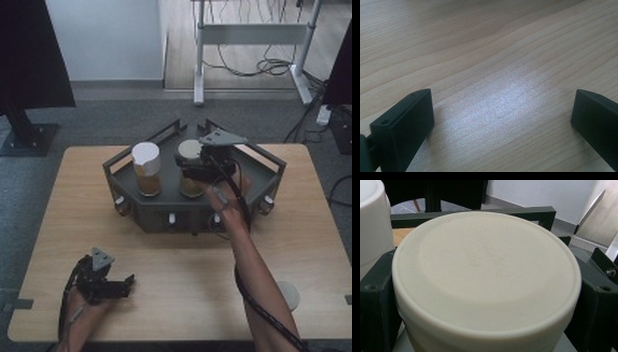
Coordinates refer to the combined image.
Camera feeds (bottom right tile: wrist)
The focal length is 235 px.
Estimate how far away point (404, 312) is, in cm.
6.5
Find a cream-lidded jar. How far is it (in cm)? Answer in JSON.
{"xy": [486, 278], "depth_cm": 6.8}
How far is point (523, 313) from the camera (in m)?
0.059
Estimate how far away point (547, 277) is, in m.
0.069
